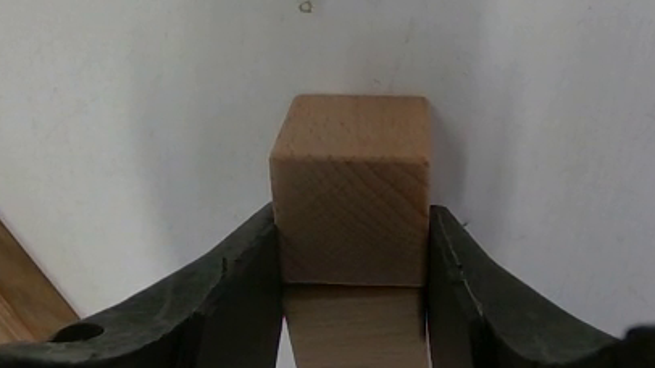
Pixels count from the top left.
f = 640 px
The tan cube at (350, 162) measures 3 cm across.
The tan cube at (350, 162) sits 12 cm from the camera.
